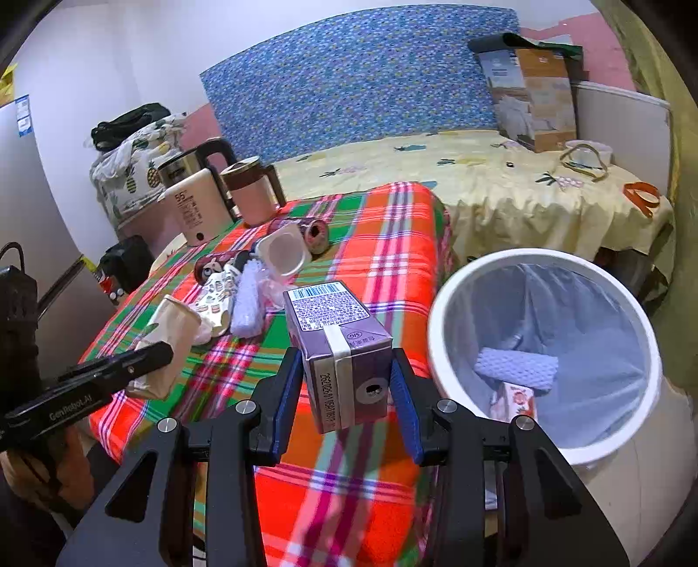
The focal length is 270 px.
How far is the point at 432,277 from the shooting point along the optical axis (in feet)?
0.949

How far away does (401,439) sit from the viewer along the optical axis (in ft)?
0.508

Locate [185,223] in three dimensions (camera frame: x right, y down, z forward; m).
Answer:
(-0.359, -0.153, 0.537)

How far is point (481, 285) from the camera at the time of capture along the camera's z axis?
26.9 centimetres

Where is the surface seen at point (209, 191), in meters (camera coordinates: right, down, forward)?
(-0.297, -0.223, 0.531)

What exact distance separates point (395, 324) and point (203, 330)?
20.0 centimetres

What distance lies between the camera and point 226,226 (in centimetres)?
58.7

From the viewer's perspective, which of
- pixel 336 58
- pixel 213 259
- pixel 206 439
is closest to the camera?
pixel 206 439

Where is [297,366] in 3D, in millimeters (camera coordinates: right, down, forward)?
(-18, 31, 106)

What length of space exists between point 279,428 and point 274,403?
10mm

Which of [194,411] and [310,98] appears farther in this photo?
[310,98]

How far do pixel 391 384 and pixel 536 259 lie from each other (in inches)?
10.35

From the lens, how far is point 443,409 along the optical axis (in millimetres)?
75

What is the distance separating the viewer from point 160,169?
46.7 cm

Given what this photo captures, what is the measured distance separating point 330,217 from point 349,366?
387mm

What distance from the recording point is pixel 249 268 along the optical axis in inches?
12.55

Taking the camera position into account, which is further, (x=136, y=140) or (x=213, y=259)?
(x=136, y=140)

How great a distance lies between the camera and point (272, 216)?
0.546 m

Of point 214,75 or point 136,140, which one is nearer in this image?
point 136,140

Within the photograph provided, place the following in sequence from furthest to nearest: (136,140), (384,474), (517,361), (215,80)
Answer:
(215,80), (136,140), (517,361), (384,474)

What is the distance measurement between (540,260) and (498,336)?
11.9 cm

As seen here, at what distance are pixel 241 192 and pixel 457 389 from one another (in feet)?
1.657

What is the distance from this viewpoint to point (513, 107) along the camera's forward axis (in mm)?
840
